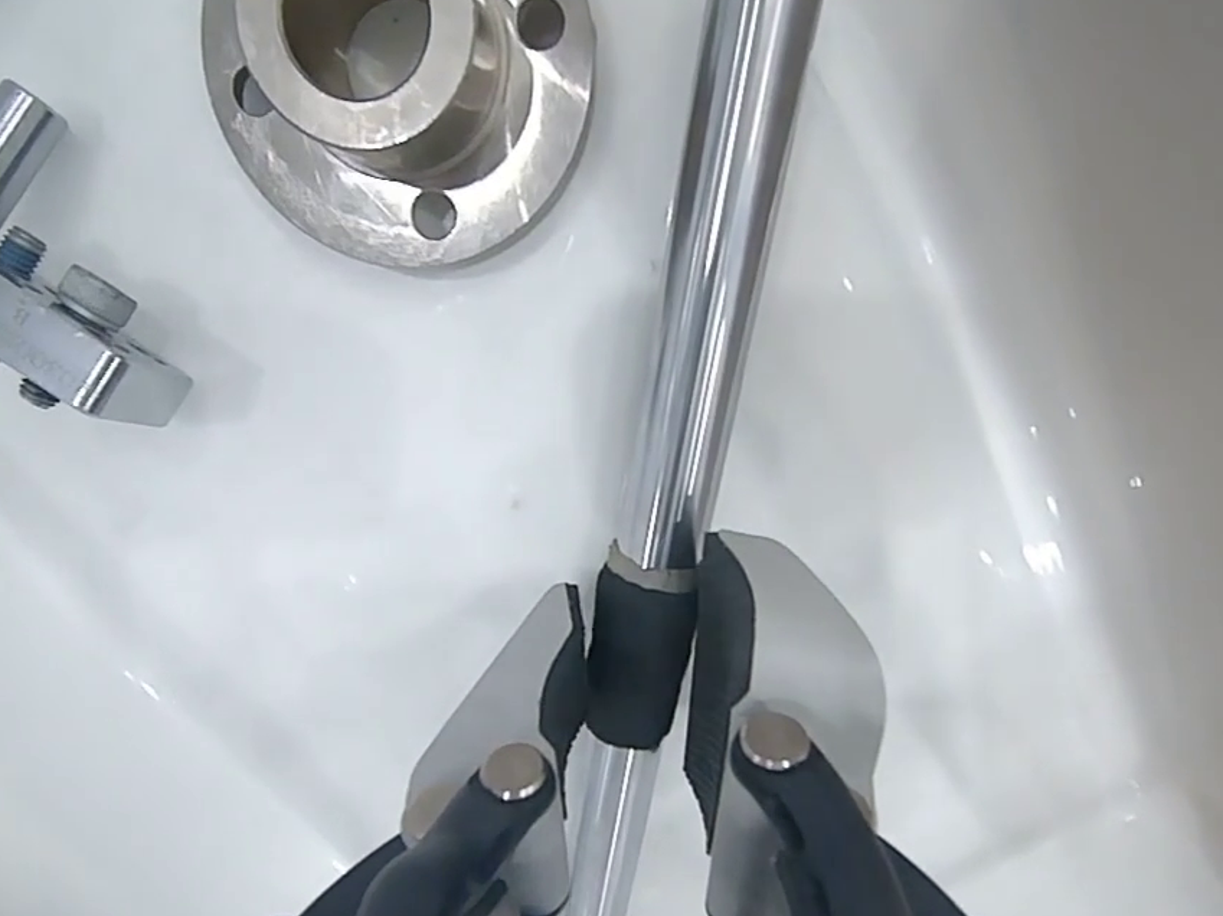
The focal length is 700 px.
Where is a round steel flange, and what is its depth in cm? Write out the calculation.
Position in the image: (399, 32)
Opposite edges: (203, 47), (594, 47)
Size in pixels = 594 - 203 = 391 px
Physical size ≈ 5.9 cm
Depth = focal length · physical size / size in pixels = 700 · 5.9 / 391 = 10.6 cm
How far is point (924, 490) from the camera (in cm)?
13.1
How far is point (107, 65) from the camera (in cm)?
10.2
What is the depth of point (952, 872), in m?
0.167
